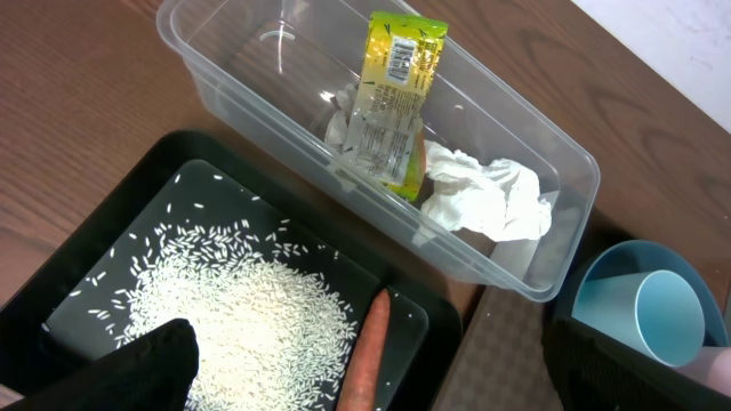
With the orange carrot as reference, answer right or left: where is the light blue cup in the image?
Right.
Hey, how would you shift the orange carrot at (361, 376) so it ends up where the black tray at (41, 355) is? Use the camera's left/right, up/down and forward/back. Roughly is fine.
Left by 8 inches / up by 1 inch / back by 2 inches.
Does going left move the gripper toward the white tissue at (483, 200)? Reply YES or NO.
NO.
